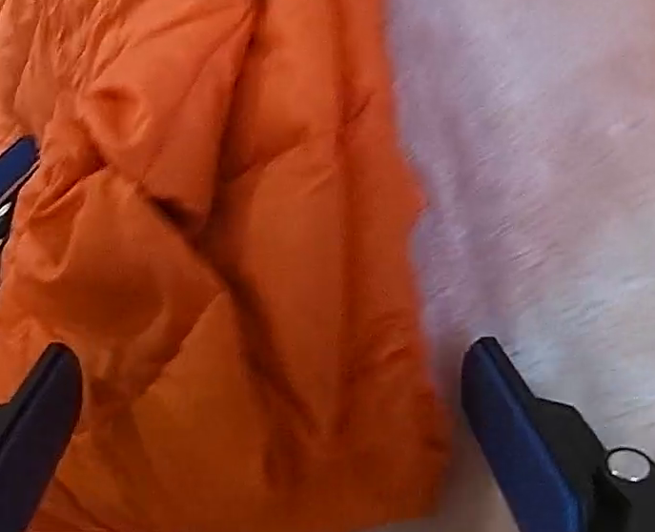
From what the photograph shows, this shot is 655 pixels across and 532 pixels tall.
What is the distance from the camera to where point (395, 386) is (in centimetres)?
11.7

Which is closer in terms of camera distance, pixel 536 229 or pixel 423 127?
pixel 536 229

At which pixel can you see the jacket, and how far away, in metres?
[209, 166], 0.119 metres

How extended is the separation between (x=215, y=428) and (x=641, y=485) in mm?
76

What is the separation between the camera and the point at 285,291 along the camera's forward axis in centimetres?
11.4

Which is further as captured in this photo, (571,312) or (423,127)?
(423,127)

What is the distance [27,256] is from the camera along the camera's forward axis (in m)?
0.120

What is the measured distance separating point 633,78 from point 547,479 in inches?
3.28

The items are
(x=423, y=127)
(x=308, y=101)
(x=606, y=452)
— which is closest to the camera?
(x=606, y=452)

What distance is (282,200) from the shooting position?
116 mm

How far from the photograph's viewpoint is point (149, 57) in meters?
0.116

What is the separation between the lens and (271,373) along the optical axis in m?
0.116

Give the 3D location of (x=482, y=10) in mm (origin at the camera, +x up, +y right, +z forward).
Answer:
(68, 43, 146)

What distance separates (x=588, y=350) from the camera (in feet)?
0.350

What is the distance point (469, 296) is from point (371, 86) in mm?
56

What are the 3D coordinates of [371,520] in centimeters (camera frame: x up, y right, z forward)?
(-5.4, 1.0, 11.6)

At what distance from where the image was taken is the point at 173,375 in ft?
0.361

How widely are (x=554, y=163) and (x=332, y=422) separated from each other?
73 mm
